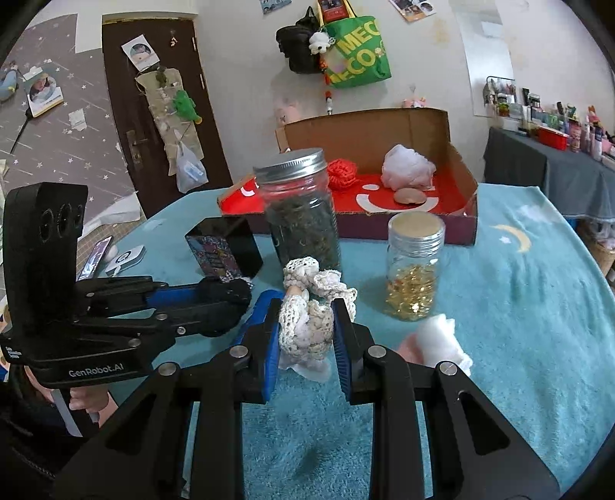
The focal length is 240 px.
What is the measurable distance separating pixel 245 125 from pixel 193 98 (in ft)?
1.546

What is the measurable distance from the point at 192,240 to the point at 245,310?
0.140 m

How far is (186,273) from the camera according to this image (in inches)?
11.87

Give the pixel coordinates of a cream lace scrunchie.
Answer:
[308, 331]

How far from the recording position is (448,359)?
0.114 m

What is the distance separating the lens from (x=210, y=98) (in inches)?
58.50

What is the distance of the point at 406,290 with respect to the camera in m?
0.161

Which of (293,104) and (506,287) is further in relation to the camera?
(293,104)

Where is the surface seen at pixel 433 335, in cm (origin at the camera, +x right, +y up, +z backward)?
(8.4, -5.9, -13.1)

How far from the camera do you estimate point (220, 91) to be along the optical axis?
1426 mm

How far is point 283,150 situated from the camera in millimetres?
503

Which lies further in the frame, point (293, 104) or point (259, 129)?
point (259, 129)

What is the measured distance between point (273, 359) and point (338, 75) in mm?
1249

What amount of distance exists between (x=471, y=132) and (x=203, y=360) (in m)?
1.435

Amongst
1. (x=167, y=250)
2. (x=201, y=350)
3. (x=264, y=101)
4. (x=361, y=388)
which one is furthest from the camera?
(x=264, y=101)

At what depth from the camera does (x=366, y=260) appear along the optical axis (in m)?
0.249

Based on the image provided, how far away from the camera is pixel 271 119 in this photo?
1416 mm

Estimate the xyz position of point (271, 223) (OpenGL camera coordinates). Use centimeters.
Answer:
(-2.7, 1.7, -18.5)
